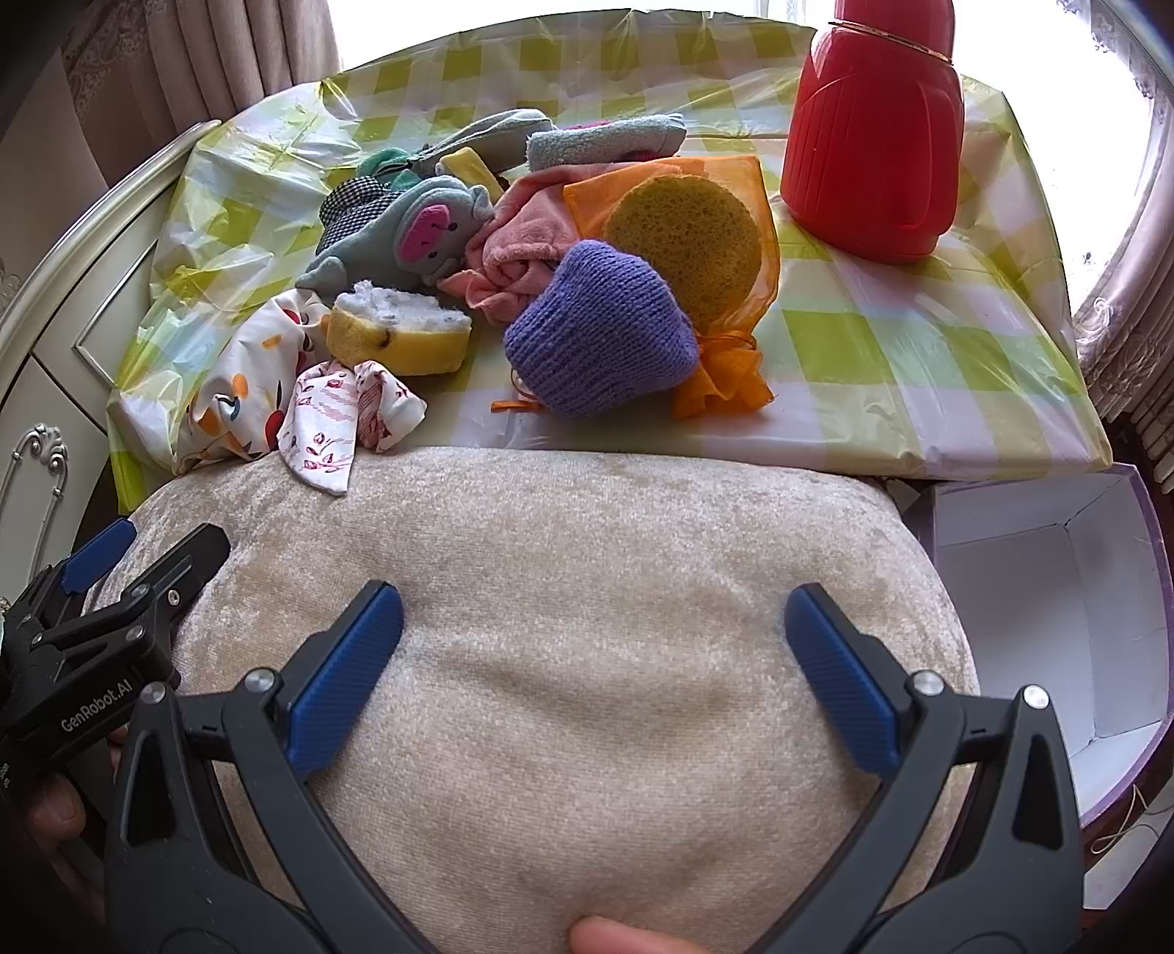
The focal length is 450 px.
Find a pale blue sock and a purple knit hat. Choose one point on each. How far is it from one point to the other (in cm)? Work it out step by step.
Pale blue sock: pixel (606, 140), depth ≈ 22.4 cm
Purple knit hat: pixel (599, 342), depth ≈ 16.1 cm
Offset in the image plane ≈ 14.9 cm
Depth offset = 22.4 - 16.1 = 6.3 cm
Distance = √(offset in the image plane² + depth offset²) = √(14.9² + 6.3²) = 16.2 cm
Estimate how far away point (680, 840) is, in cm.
7.0
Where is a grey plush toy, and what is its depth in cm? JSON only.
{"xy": [419, 235], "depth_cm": 21.7}
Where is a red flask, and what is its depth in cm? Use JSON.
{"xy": [877, 140], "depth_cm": 18.6}
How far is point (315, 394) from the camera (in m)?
0.16
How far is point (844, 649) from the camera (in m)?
0.08
